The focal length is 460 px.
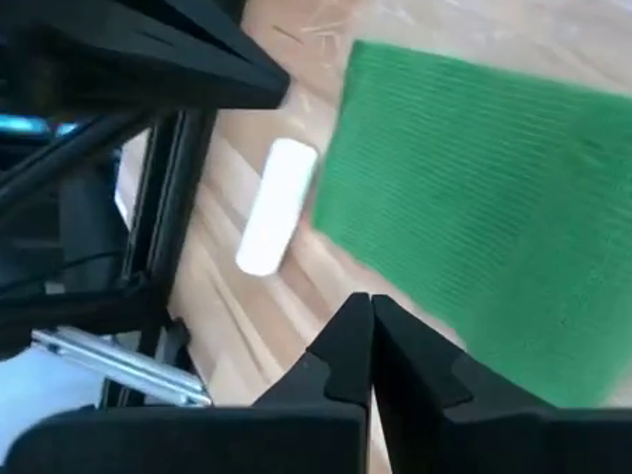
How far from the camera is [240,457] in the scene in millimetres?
36

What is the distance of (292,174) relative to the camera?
24.5 centimetres

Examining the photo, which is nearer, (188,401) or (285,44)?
(285,44)

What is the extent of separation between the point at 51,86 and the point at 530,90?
0.154 m

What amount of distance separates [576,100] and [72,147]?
0.296 meters

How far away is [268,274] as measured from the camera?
26.9cm

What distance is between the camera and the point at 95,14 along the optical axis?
0.124 m

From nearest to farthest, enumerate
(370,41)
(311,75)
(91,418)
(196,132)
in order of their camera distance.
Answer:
1. (91,418)
2. (370,41)
3. (311,75)
4. (196,132)

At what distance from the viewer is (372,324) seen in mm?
87

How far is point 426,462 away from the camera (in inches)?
2.49

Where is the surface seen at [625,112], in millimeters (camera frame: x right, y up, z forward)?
(96, 38, 136)

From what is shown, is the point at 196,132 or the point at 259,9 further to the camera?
the point at 196,132

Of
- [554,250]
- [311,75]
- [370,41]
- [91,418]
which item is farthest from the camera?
[311,75]

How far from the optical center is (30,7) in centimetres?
11.4

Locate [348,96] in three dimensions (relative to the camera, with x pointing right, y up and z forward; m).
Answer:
(0.017, 0.073, 0.233)

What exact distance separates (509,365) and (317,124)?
157 mm

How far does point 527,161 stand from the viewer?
161 millimetres

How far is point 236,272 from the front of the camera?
0.330 m

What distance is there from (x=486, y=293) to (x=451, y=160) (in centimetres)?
5.6

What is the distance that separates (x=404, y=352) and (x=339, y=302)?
0.558ft

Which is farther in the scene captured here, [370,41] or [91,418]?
[370,41]

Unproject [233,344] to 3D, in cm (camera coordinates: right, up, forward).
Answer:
(-6.0, -7.9, 33.7)

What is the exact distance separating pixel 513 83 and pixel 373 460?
185 mm
